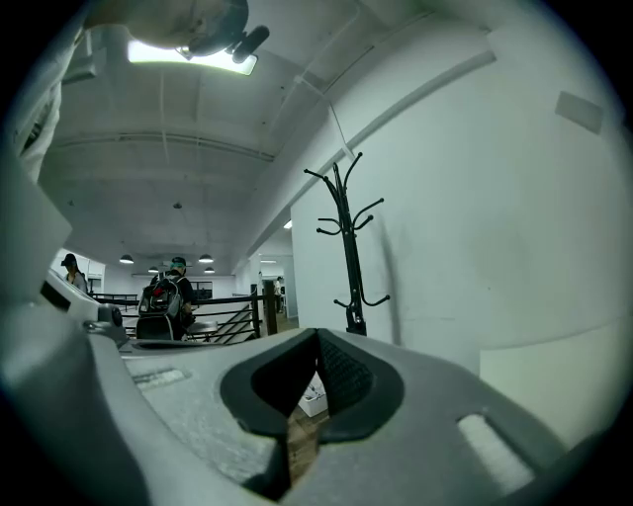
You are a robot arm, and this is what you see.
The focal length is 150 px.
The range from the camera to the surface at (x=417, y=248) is 27 inches.
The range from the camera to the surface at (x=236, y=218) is 182 inches.
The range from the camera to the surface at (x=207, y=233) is 199 inches.
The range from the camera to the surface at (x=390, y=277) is 31 inches.
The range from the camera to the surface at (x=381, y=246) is 34 inches.
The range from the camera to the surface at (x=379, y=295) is 33 inches.
